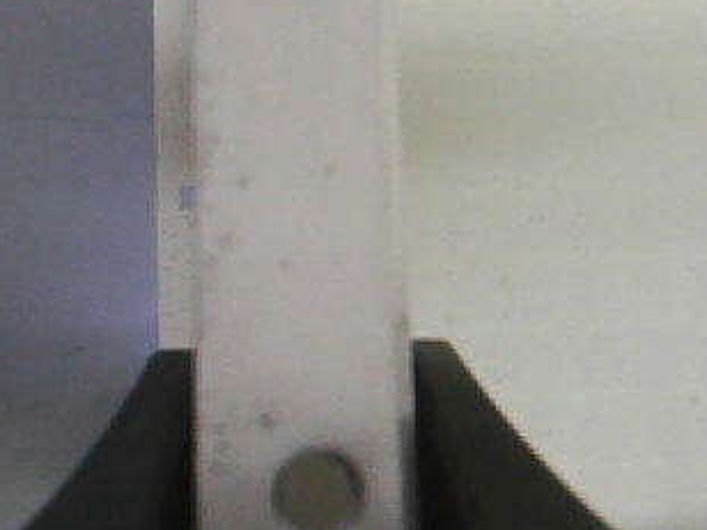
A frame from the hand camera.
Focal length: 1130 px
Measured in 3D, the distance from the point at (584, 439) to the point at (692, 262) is 5.8cm.
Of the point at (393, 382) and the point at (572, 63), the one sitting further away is the point at (572, 63).
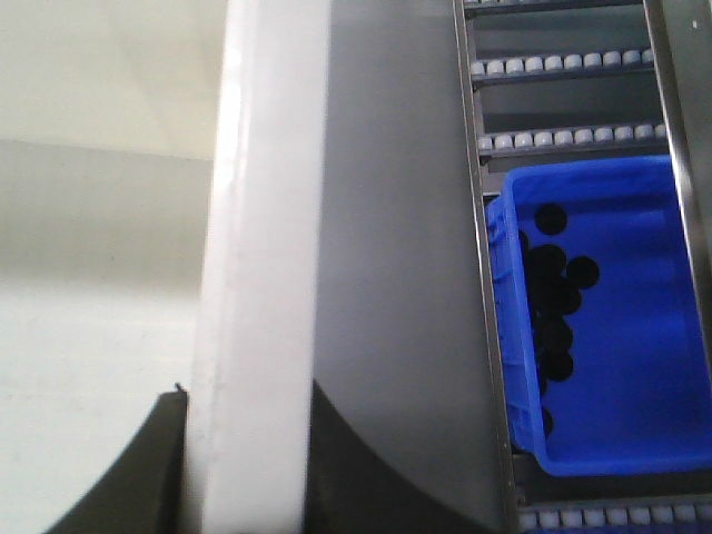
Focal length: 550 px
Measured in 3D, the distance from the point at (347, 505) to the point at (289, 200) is 4.4cm.
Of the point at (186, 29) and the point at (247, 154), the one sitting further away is the point at (186, 29).
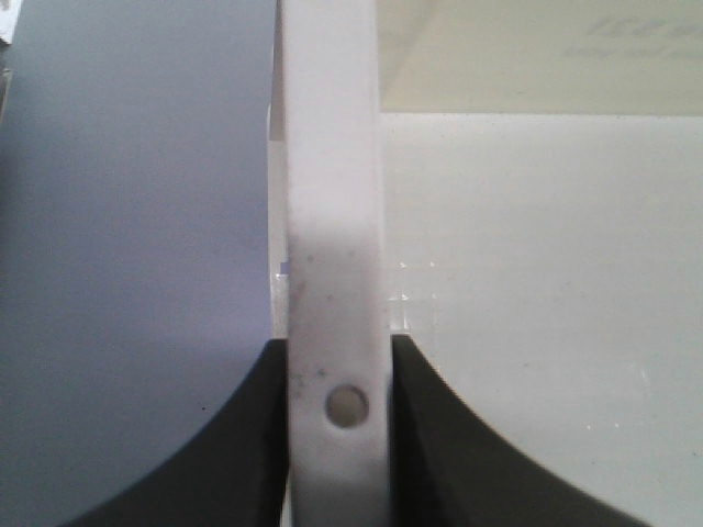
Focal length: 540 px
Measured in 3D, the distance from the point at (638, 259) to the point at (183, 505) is 32.1cm.
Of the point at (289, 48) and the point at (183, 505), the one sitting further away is the point at (289, 48).
